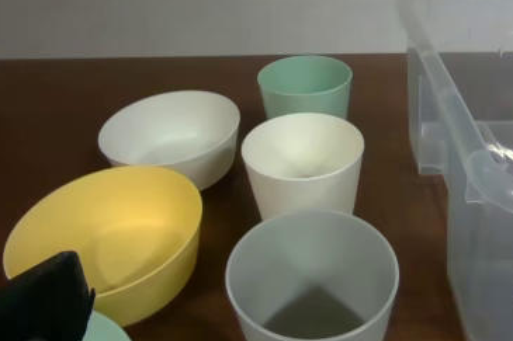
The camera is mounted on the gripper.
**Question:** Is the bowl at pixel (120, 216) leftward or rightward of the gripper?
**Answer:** Left.

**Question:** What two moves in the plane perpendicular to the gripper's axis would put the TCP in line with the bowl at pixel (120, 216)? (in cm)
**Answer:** Left by 14.4 centimeters, then down by 14.8 centimeters.

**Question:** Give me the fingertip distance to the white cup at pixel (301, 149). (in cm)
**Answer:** About 23.6 centimeters.

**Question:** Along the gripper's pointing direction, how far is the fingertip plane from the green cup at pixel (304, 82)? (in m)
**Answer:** About 0.310 meters.

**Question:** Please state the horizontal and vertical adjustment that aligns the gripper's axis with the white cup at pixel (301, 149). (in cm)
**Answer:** Left by 0.7 centimeters, then down by 9.7 centimeters.

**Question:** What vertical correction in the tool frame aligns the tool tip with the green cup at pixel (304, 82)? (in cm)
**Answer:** Down by 8.3 centimeters.

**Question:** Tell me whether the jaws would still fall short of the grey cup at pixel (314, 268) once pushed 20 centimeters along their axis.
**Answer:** No.

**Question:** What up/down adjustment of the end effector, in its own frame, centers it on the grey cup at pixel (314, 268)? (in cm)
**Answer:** Down by 11.8 centimeters.

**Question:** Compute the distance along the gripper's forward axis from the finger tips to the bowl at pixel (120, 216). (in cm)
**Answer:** About 20.2 centimeters.

